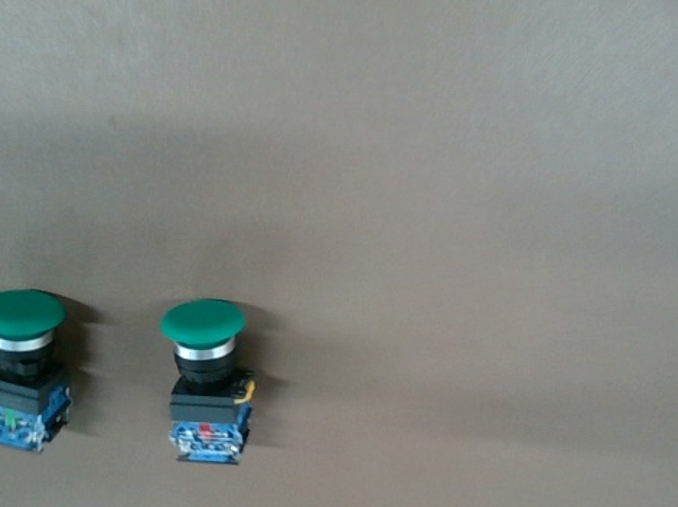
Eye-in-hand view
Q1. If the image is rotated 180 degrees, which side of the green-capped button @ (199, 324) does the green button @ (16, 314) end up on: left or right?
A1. right

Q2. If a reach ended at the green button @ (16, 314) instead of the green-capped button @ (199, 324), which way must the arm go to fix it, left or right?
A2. right

